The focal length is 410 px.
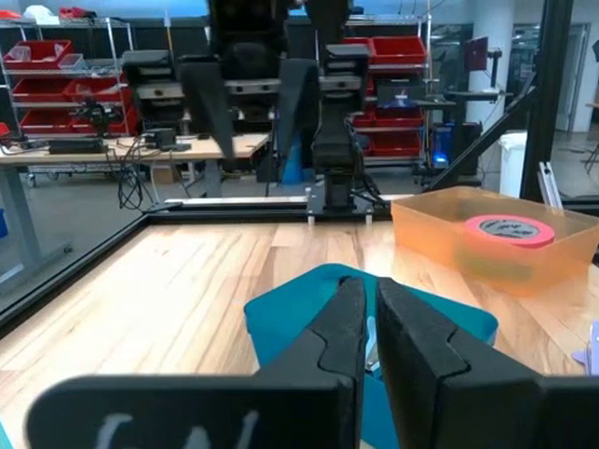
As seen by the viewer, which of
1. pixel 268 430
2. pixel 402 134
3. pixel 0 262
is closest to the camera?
pixel 268 430

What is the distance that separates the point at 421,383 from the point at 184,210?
2.625 ft

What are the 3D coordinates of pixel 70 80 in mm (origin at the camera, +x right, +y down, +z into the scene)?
(-2448, -1551, 4565)

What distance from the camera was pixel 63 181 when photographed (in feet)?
16.14

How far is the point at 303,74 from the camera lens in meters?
0.29

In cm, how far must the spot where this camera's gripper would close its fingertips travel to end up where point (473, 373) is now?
5.2

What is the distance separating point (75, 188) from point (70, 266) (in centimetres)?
456.6

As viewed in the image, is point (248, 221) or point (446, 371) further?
point (248, 221)

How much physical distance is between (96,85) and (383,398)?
16.696 feet

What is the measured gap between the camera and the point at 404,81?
12.638ft

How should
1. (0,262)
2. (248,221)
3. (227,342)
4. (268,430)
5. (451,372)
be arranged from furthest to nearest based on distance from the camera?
(0,262) → (248,221) → (227,342) → (451,372) → (268,430)

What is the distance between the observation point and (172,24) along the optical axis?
426.9 cm

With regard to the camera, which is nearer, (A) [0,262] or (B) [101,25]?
(A) [0,262]

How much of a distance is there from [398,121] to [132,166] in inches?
110.29

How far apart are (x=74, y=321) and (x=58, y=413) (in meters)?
0.50

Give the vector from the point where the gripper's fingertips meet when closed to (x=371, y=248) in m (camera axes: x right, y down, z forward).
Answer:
(0.095, 0.018, 0.524)

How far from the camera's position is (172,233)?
0.74 m

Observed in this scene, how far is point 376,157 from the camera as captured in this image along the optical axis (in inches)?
166.90

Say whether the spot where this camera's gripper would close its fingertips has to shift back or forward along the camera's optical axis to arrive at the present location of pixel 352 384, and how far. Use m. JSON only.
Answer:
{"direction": "back", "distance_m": 0.050}

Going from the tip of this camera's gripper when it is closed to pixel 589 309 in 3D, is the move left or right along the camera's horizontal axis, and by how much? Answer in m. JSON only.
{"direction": "right", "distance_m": 0.311}

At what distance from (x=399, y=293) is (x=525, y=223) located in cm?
55.1

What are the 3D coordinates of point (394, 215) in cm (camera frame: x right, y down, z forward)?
(15.2, -1.5, 62.8)

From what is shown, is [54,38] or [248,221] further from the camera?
[54,38]

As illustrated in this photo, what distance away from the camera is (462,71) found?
3.68 meters

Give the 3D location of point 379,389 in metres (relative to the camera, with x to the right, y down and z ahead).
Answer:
(0.052, 0.107, 0.256)

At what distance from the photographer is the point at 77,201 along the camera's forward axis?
413.1 centimetres

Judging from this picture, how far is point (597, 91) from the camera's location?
395.6cm
